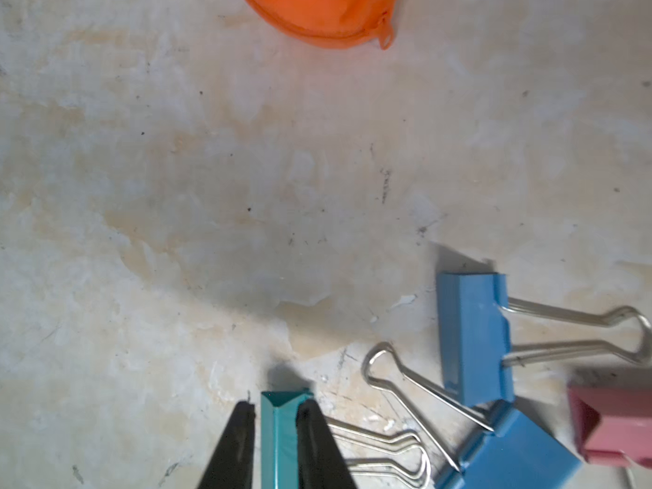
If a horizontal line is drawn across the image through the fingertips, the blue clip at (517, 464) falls below it.
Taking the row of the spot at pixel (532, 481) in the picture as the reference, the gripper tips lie above it.
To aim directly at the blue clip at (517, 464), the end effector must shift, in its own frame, down.
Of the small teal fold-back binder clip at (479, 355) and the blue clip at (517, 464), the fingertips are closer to the small teal fold-back binder clip.
